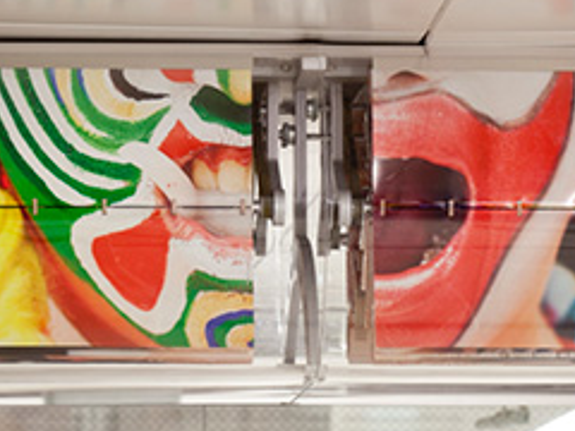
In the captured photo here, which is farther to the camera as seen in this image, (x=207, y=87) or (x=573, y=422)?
(x=573, y=422)

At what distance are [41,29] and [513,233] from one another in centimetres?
98

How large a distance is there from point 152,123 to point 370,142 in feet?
1.36

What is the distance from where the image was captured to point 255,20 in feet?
14.2

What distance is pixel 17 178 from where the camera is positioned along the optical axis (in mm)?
4232

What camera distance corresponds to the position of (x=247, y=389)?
431 centimetres

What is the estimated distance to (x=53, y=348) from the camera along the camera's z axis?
4.18 metres

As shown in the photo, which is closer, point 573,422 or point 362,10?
point 362,10

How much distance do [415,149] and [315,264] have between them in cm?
29

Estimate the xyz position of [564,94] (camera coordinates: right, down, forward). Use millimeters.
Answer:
(530, -232, 4354)

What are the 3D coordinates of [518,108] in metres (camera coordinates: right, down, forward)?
(0.44, -0.20, 4.35)

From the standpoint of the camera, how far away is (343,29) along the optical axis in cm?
438

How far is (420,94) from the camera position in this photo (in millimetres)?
4343

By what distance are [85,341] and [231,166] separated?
43cm

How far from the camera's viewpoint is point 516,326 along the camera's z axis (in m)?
4.23

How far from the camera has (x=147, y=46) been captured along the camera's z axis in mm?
4383

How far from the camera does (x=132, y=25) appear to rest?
433 cm

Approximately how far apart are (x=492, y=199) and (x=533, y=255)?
131 millimetres

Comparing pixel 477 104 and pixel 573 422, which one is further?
pixel 573 422

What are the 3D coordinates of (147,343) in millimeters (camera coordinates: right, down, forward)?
(-259, 237, 4205)

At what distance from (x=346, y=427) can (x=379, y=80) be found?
4877 mm
